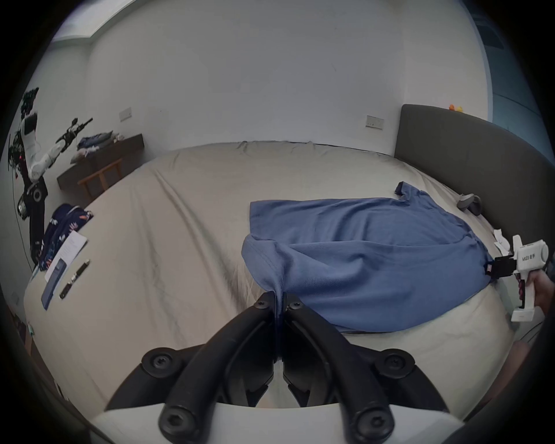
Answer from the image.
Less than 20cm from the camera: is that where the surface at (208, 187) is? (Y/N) N
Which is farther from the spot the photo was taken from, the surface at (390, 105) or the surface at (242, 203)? The surface at (390, 105), by depth.
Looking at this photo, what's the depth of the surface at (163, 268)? Around 22.9cm.
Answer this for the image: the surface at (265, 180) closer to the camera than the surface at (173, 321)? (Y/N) N
